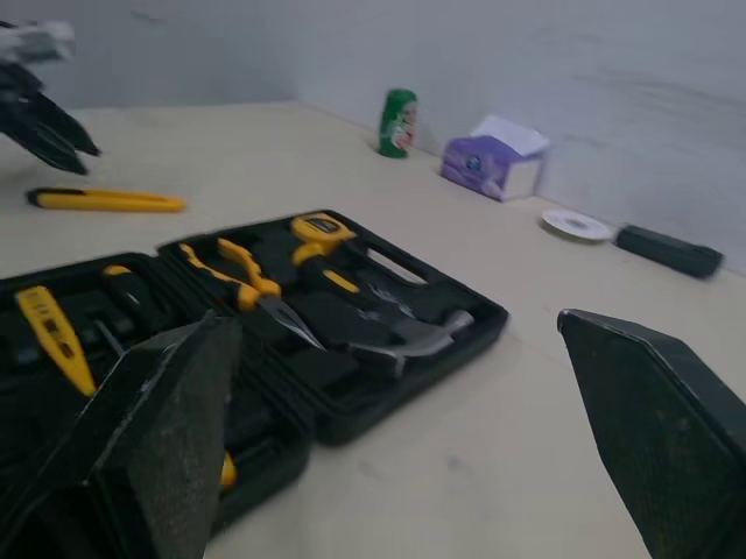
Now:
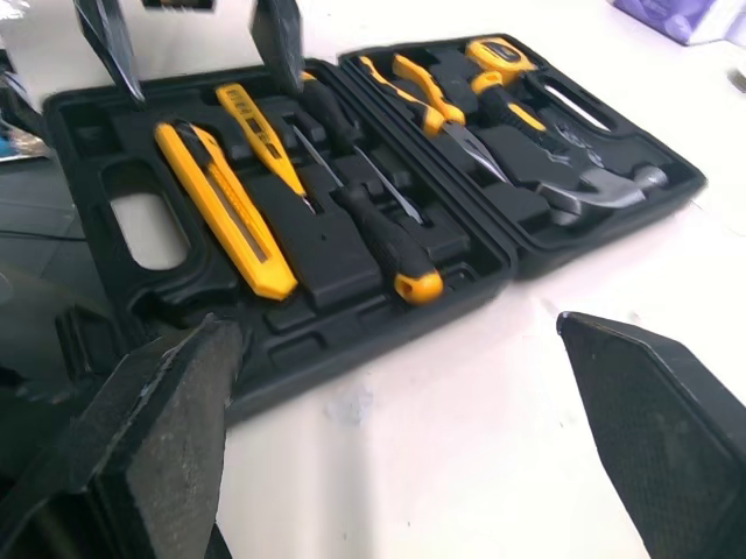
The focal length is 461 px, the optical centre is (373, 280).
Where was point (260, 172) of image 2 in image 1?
[46, 376]
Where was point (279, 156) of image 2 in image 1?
[72, 355]
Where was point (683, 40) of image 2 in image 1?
[499, 197]
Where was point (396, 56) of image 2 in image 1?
[220, 240]
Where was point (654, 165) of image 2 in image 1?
[462, 309]
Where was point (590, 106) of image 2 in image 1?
[404, 263]
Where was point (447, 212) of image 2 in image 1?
[250, 388]
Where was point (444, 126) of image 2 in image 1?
[259, 300]
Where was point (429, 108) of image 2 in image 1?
[243, 285]
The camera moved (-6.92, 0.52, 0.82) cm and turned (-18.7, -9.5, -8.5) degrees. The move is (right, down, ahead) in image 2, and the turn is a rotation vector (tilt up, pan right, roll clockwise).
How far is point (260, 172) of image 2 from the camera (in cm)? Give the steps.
Same point in image 1: (46, 376)
Lens distortion: small
Without the rotation = (46, 376) rotated by (18.7, 9.5, 8.5) degrees = (150, 183)
Parallax in x = 150 - 260 = -110 px
Pixels from centre = 150 - 373 = -223 px
Depth = (focal length · move right - pixels from centre · move ahead) / parallax = (461 · (-6.92) - (-223) · 0.82) / (-110) = (-3190.12 - (-182.86)) / (-110) = -3007.26 / (-110) = 27.3 cm
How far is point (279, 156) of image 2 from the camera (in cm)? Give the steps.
Same point in image 1: (72, 355)
Lens distortion: small
Without the rotation = (72, 355) rotated by (18.7, 9.5, 8.5) degrees = (172, 167)
Parallax in x = 172 - 279 = -107 px
Pixels from centre = 172 - 373 = -201 px
Depth = (focal length · move right - pixels from centre · move ahead) / parallax = (461 · (-6.92) - (-201) · 0.82) / (-107) = (-3190.12 - (-164.82)) / (-107) = -3025.3 / (-107) = 28.3 cm
